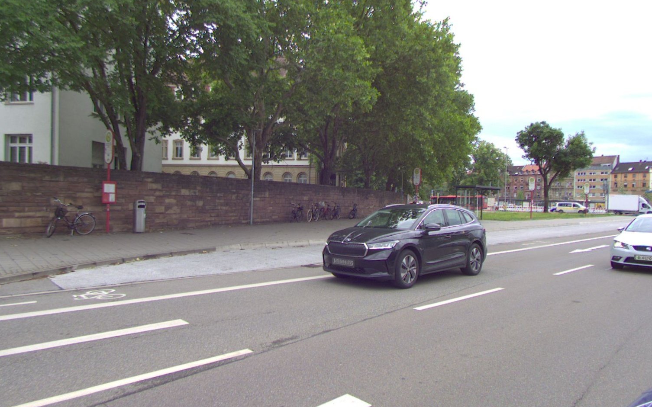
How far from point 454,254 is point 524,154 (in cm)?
5158

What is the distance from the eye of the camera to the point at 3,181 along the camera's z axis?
12.1 metres

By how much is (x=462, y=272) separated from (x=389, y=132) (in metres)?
15.9

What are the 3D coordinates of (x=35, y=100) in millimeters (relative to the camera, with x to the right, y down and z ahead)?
(-14647, -5020, 20462)

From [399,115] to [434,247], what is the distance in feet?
48.1

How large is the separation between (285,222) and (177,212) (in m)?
6.67

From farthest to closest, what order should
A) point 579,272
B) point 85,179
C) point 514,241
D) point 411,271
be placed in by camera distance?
point 514,241, point 85,179, point 579,272, point 411,271

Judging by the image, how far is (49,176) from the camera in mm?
13140

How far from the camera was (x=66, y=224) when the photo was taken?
1363 cm

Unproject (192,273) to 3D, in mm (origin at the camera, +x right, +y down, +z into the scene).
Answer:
(-2994, 1508, 9379)

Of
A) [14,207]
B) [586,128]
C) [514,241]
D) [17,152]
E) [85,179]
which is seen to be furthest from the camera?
[586,128]

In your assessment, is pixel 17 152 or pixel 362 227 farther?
pixel 17 152

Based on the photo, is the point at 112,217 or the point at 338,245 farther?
the point at 112,217

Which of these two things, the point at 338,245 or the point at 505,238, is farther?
the point at 505,238

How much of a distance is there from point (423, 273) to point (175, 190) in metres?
11.9

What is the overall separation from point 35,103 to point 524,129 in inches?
2042

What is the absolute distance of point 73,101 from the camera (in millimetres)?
21412

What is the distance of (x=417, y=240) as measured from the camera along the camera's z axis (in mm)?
8530

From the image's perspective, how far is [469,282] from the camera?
9.15m

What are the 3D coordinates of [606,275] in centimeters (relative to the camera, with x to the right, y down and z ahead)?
(633, 158, 1039)

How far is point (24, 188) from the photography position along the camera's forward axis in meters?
12.6

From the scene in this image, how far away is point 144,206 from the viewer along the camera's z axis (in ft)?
52.1

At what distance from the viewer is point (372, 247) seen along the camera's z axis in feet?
26.8
